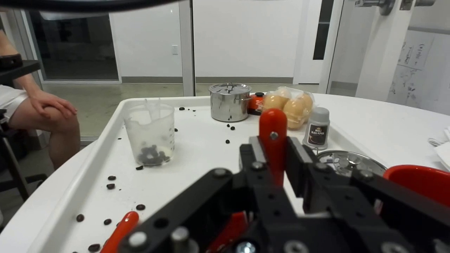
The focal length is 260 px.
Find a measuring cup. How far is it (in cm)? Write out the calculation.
Pixel: (147, 133)
Opposite edges: (126, 132), (174, 132)
Span in pixels = 174 - 126 = 48 px
Real span ≈ 7.1 cm
Depth = focal length · real span / span in pixels = 260 · 7.1 / 48 = 38.5 cm
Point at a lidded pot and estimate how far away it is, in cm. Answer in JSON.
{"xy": [229, 105], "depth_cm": 55.1}
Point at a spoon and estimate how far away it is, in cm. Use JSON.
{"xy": [272, 123], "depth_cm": 16.3}
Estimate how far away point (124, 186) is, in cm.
36.6
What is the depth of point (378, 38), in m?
0.81
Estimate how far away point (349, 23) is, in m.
1.31
